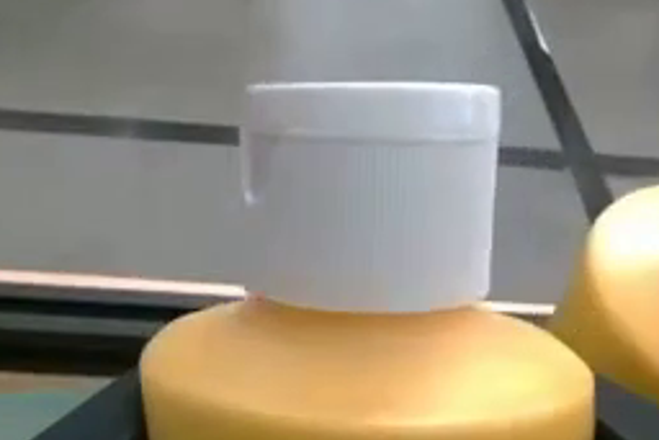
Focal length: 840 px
The white cap at (371, 153) is at a depth of 8cm.
The yellow bottle at (371, 410) is at a depth of 7cm.
